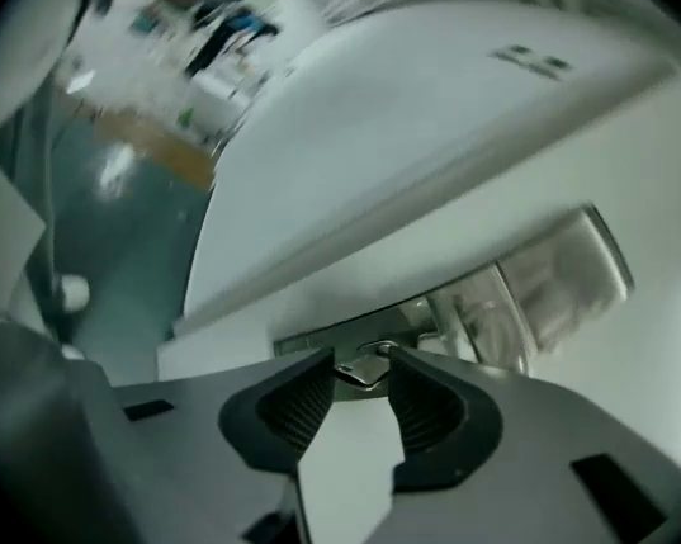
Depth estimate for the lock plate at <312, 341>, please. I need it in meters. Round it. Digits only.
0.17
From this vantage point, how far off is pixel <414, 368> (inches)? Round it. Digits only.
3
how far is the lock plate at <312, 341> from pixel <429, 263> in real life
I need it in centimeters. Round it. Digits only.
12
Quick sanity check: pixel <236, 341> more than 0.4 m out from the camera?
No
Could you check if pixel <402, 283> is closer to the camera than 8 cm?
No
